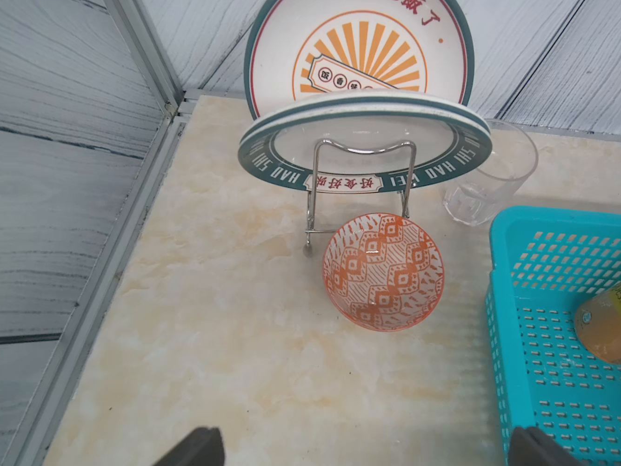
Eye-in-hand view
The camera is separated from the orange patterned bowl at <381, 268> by 34.1 centimeters.
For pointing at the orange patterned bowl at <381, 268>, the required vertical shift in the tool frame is down.
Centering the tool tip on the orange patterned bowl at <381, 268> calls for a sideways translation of 2.7 centimeters to the right.
